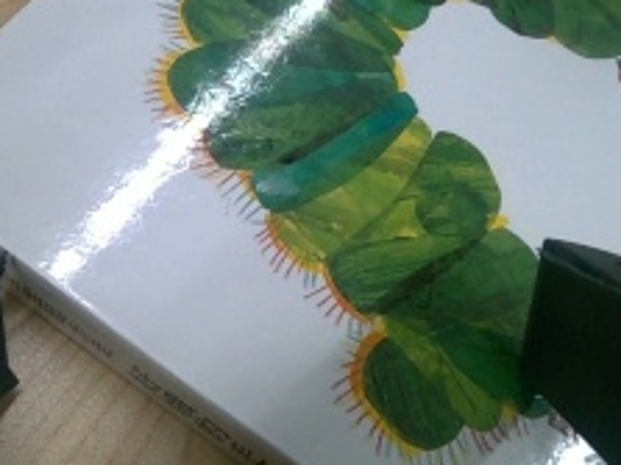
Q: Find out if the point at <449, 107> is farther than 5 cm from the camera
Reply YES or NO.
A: YES
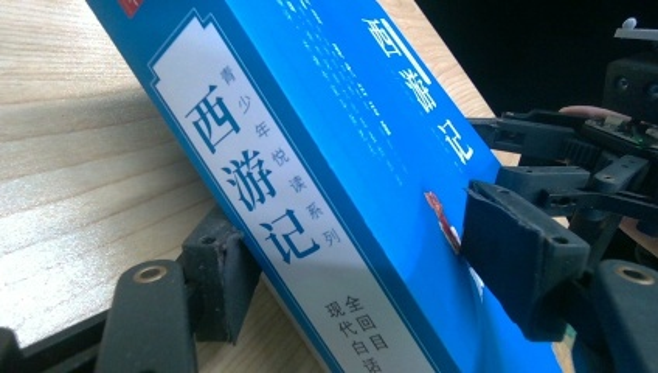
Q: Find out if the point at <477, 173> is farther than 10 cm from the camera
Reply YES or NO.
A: YES
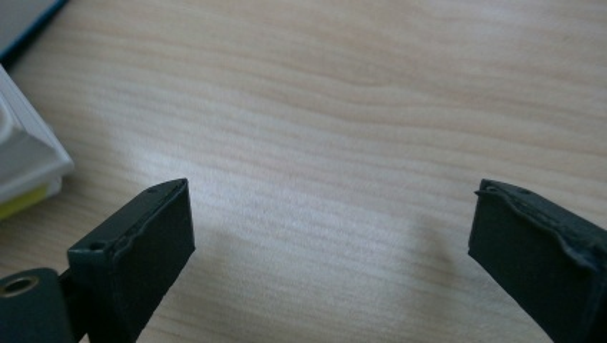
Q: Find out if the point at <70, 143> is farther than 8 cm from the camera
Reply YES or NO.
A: YES
